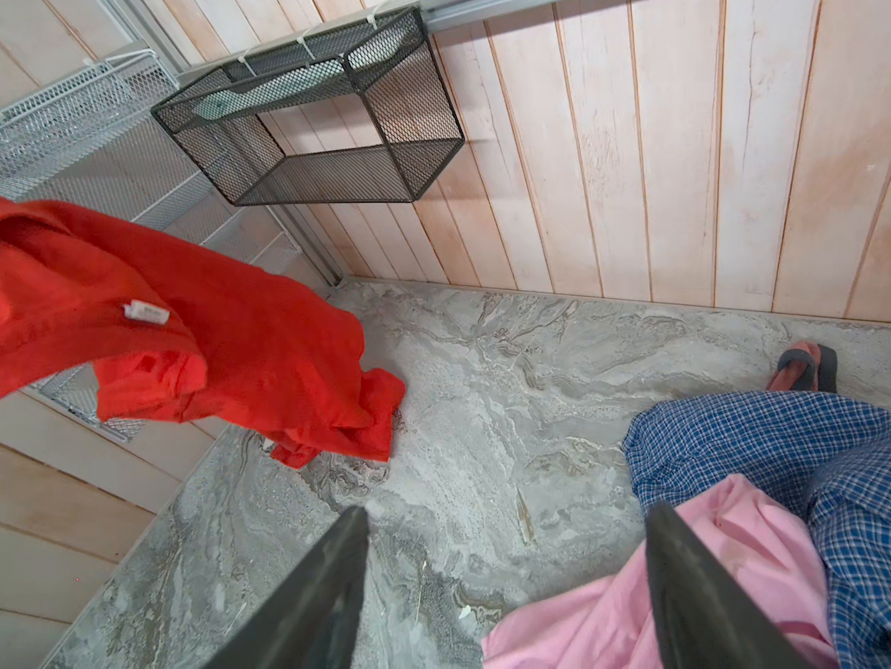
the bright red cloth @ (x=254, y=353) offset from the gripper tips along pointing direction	269 mm
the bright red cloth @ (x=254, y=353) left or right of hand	Left
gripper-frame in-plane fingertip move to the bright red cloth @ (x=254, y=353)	Left: 235 mm / down: 142 mm
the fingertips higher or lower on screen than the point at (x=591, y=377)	Lower
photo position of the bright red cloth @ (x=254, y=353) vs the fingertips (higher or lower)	Higher
